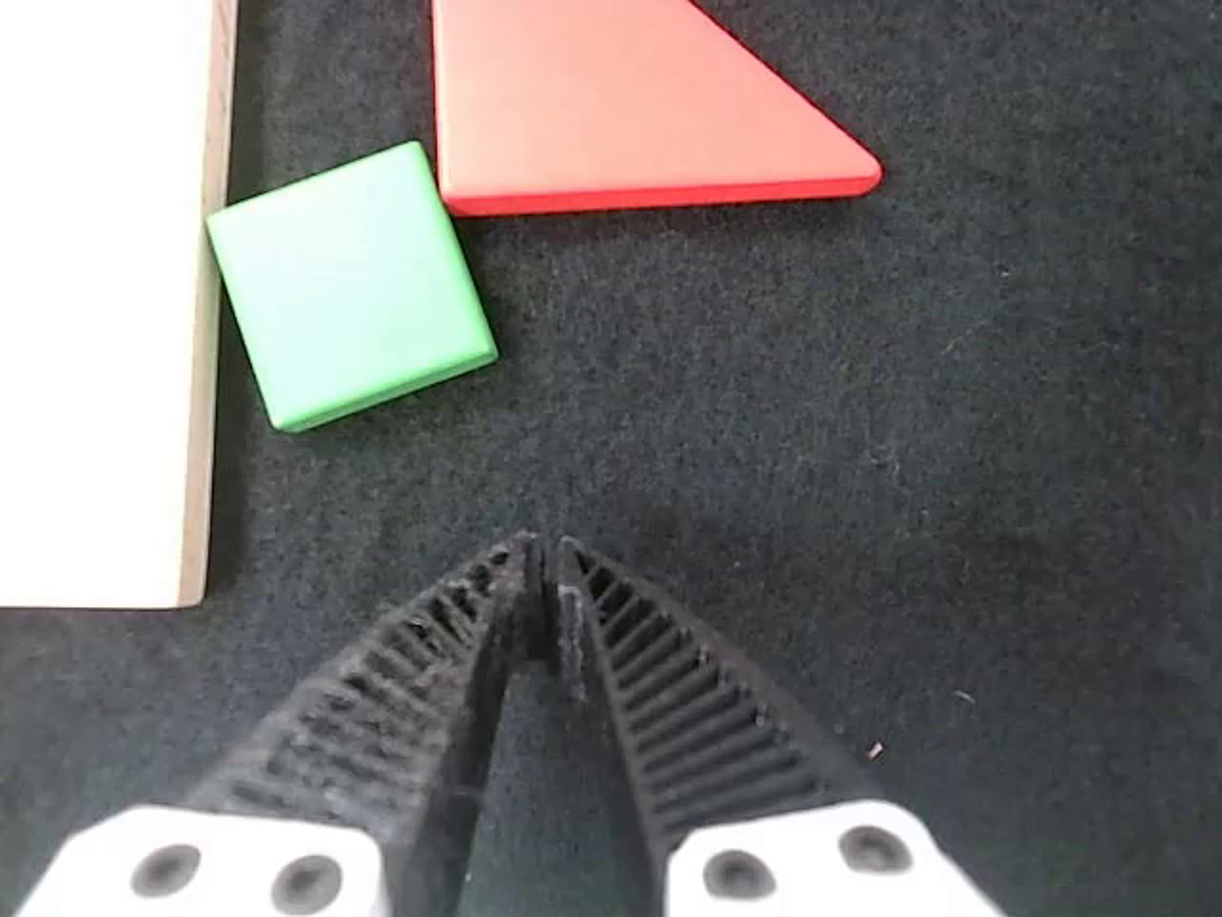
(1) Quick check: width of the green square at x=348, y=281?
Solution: 0.039 metres
